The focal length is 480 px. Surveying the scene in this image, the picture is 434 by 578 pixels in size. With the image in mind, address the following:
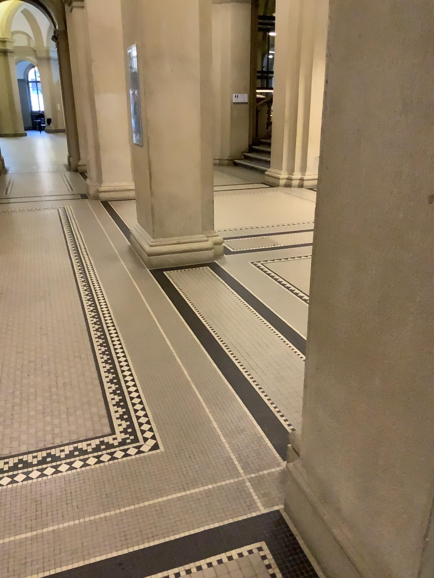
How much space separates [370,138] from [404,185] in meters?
0.18

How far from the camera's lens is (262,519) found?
1903mm

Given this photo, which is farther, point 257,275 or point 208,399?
point 257,275

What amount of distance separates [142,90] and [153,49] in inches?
14.2

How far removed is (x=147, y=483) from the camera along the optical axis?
2096 mm

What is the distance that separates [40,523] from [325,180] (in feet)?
5.53

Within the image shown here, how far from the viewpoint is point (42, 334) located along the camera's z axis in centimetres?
345

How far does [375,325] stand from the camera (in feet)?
4.22

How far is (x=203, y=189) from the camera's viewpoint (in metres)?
4.97

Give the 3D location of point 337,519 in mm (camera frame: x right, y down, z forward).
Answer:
(402, 789, 1597)

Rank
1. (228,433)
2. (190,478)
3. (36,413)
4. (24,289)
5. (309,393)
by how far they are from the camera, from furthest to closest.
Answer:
1. (24,289)
2. (36,413)
3. (228,433)
4. (190,478)
5. (309,393)

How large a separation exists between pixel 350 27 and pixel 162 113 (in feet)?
11.6

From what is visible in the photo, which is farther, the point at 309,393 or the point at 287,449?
the point at 287,449

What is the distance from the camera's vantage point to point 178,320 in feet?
12.1

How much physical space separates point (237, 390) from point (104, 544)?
1.17m

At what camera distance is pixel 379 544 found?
4.55ft

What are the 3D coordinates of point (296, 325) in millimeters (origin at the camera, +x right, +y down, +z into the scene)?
(596, 316, 3568)

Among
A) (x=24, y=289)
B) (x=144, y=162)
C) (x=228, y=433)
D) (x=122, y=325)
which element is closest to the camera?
(x=228, y=433)

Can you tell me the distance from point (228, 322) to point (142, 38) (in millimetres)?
2696

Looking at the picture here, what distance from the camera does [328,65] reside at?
52.6 inches

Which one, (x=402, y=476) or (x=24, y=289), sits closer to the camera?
(x=402, y=476)

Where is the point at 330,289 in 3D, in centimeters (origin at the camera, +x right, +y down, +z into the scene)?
(36, 2, 150)

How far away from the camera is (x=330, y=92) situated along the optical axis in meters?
1.33
